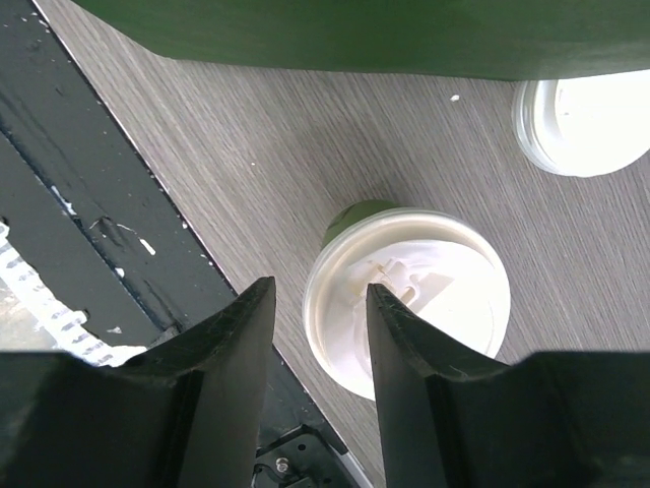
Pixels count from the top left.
For this image, is pixel <57, 219> less than 200 mm away from the camera?
No
For this image, is pixel <168, 389> less than 30 mm away from the camera?
No
For this image, is pixel <360, 258> less than 64 mm away from the camera?
No
For this image, is pixel <19, 228> less than 330 mm away from the camera?
Yes
For this image, is pixel <58, 306> less than 150 mm away from the camera?
No
For this image, is pixel <392, 87> less than 300 mm away from the camera?
Yes
